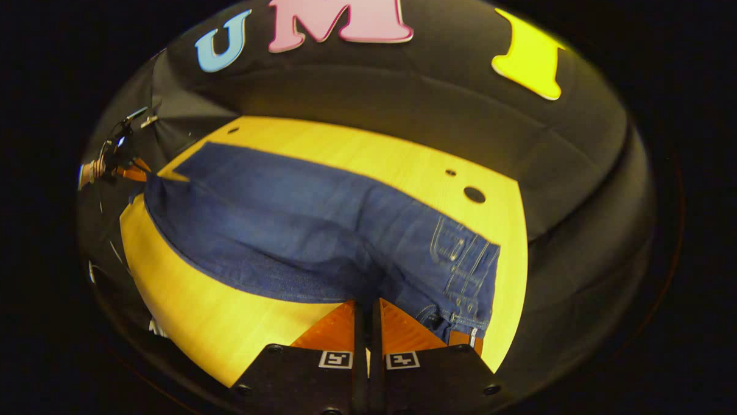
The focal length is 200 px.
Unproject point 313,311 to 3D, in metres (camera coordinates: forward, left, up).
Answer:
(0.196, 0.065, -0.142)

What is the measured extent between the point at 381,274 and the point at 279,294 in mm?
137

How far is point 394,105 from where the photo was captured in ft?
1.257

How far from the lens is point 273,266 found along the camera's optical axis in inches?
9.00

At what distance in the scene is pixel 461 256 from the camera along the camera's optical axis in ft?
0.857

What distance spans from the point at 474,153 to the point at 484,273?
323mm

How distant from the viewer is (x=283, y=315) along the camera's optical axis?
0.188m

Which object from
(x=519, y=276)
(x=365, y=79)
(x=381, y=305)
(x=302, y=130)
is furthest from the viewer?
(x=302, y=130)

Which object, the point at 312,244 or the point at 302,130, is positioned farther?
the point at 302,130

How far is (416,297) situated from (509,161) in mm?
417

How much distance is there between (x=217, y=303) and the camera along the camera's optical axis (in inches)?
7.00

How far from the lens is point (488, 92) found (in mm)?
261

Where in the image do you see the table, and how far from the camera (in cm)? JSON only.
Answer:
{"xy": [215, 321], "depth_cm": 15.8}

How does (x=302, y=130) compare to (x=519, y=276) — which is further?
(x=302, y=130)

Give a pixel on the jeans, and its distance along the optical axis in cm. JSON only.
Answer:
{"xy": [313, 236], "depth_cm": 26.8}

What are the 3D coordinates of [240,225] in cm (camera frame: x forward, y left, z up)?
(26.0, 20.3, -3.1)

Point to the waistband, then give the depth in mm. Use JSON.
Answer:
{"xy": [468, 266], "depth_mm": 248}

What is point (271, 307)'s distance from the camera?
0.192 m

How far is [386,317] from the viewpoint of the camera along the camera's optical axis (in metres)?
0.105

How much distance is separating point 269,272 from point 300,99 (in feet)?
1.657
